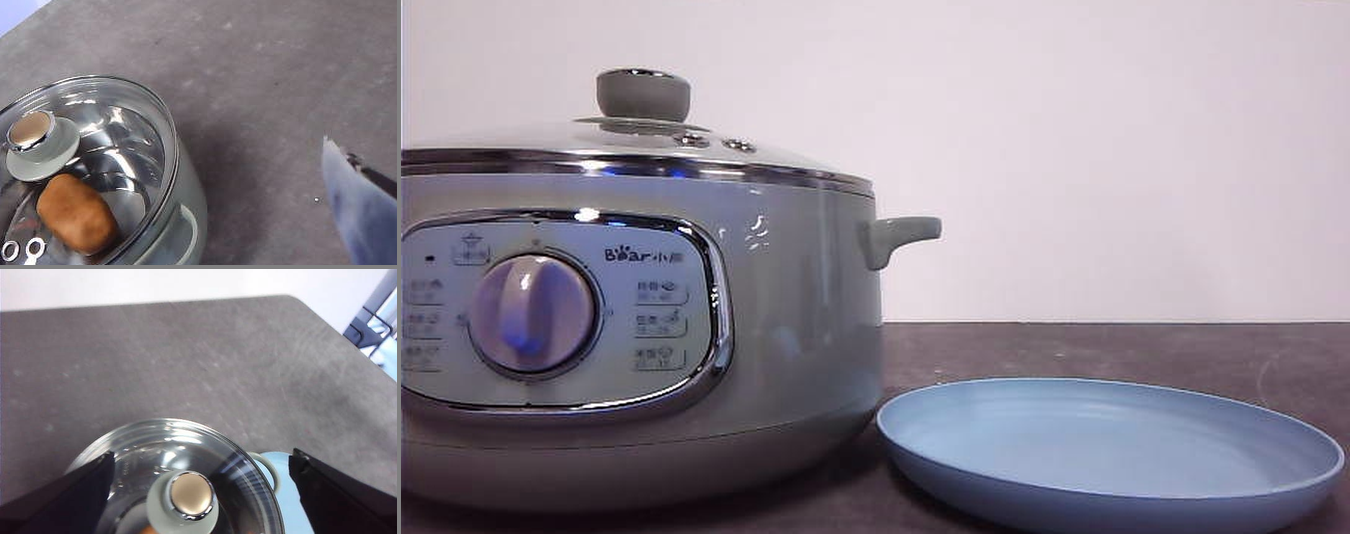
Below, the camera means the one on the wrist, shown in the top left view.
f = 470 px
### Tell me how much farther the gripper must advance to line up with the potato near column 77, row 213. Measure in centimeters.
25.1 centimeters

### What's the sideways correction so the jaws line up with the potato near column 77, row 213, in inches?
3.3 inches left

